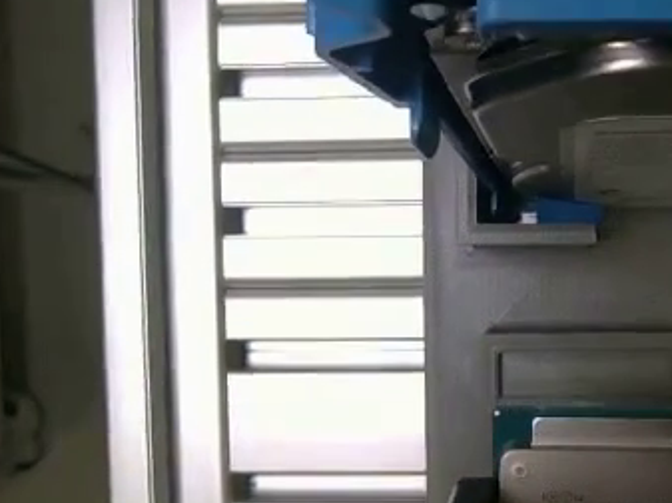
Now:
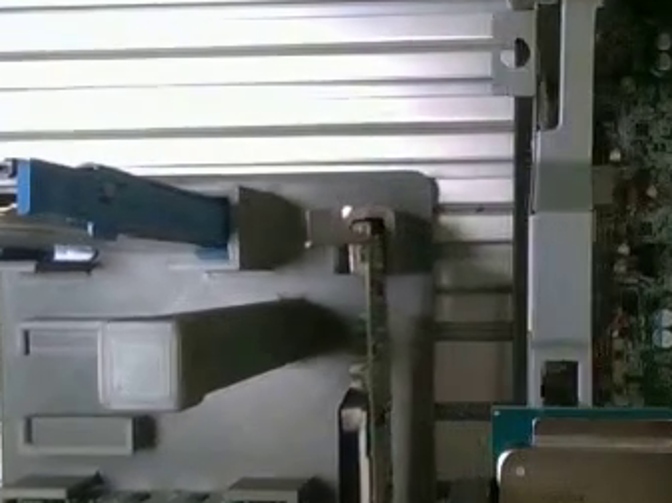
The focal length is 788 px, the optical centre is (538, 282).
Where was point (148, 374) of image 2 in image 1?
out of view
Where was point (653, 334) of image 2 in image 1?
out of view
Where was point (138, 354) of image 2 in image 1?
out of view
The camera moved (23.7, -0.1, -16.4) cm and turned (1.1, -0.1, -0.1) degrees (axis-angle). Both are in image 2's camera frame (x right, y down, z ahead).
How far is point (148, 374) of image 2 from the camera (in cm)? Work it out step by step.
Match in image 1: out of view, so can't triangulate
Depth ≈ 24.3 cm
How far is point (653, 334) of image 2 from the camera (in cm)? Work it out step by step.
Match in image 1: out of view, so can't triangulate
Depth ≈ 36.2 cm
